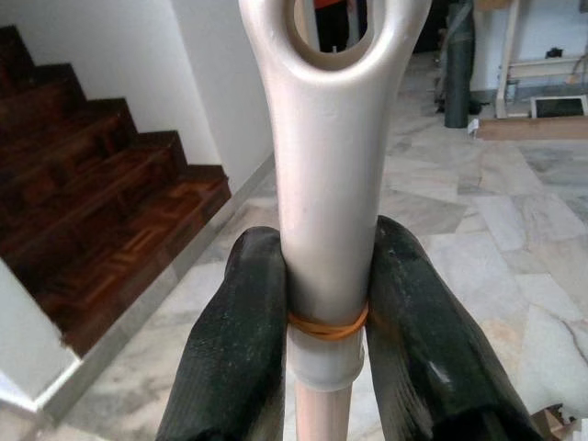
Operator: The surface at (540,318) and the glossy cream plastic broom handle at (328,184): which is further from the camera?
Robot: The surface at (540,318) is the more distant one.
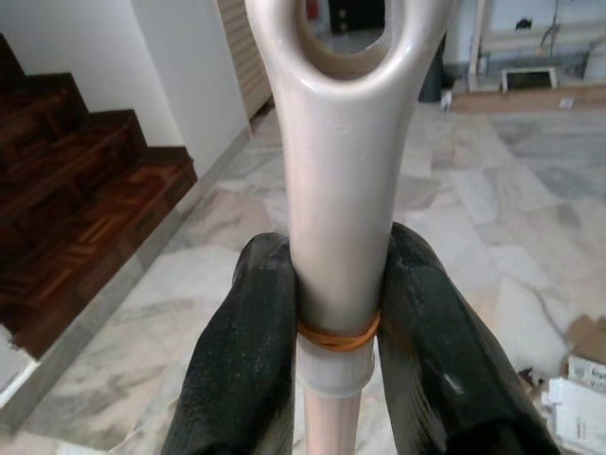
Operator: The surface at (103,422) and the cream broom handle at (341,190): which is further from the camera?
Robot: The surface at (103,422) is the more distant one.
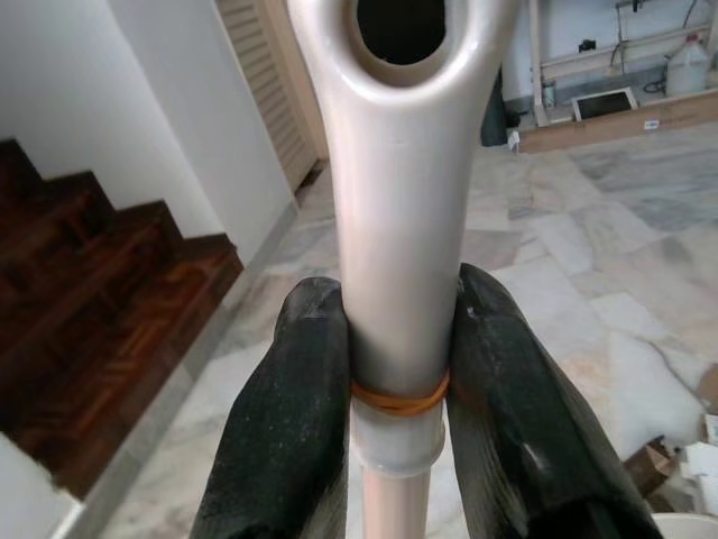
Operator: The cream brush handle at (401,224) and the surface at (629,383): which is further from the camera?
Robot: The surface at (629,383) is the more distant one.
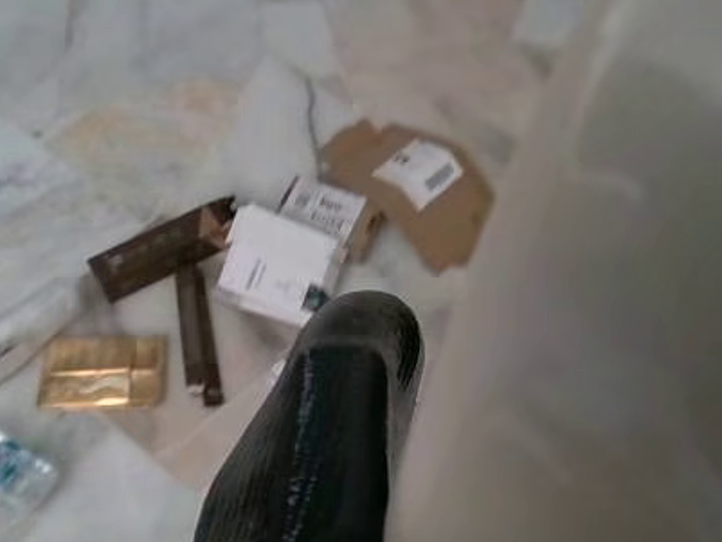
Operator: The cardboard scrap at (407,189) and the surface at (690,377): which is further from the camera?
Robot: The cardboard scrap at (407,189) is the more distant one.
